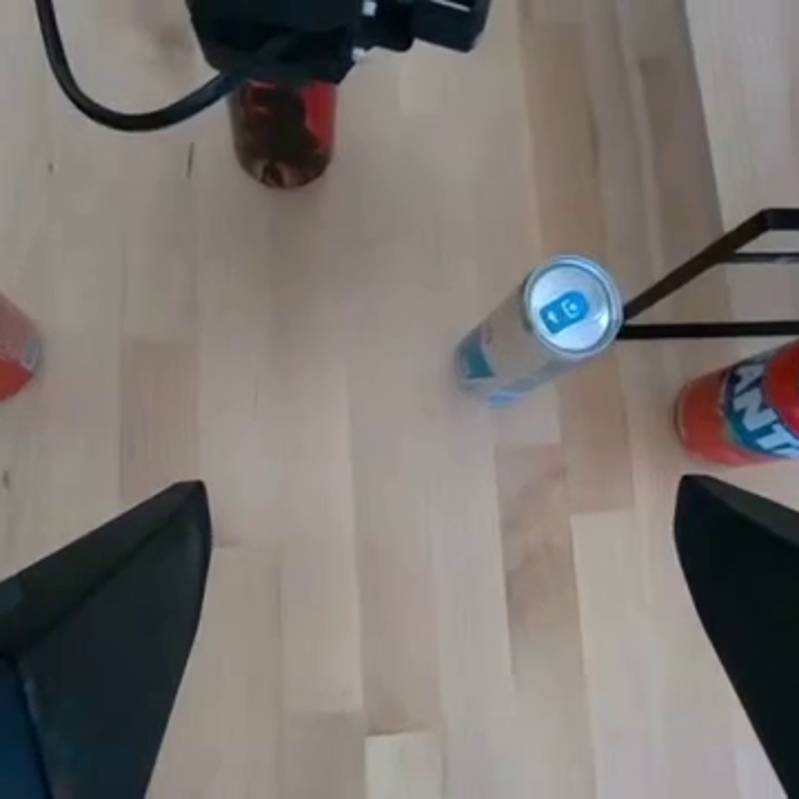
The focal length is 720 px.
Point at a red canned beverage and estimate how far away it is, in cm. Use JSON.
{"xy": [280, 114], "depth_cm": 40.2}
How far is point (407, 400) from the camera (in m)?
0.468
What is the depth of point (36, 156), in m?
0.463
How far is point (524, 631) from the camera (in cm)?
45.1
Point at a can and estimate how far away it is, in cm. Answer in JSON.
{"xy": [797, 402], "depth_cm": 38.0}
